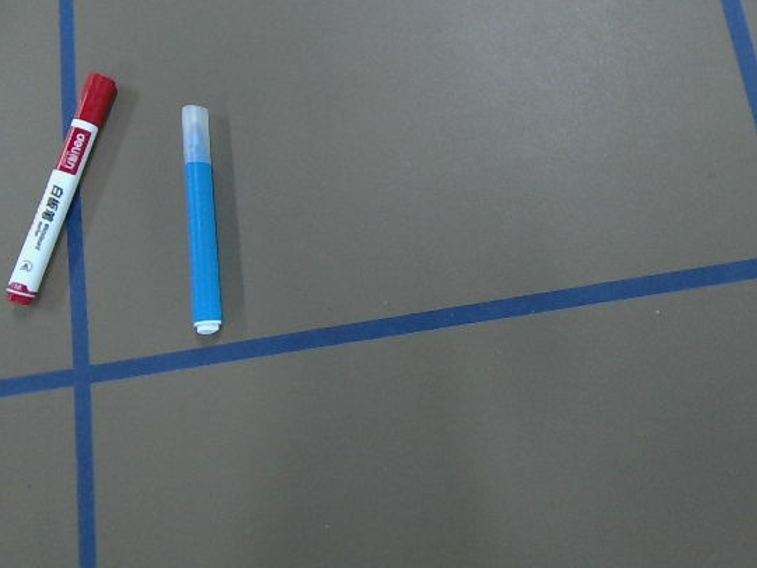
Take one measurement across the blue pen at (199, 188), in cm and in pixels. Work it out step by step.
True size ≈ 13.5 cm
Edges: (195, 105), (208, 335)
Apparent size = √((208 - 195)² + (335 - 105)²) = 230 px
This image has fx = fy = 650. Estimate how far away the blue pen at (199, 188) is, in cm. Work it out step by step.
Distance = focal length × true size / apparent size = 650 × 13.5 / 230 = 38.2 cm
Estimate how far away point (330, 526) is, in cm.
33.3
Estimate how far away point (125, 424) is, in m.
0.359
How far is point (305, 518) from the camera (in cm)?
33.5
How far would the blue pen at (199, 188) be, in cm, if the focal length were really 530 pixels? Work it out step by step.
Distance = focal length × true size / apparent size = 530 × 13.5 / 230 = 31.1 cm
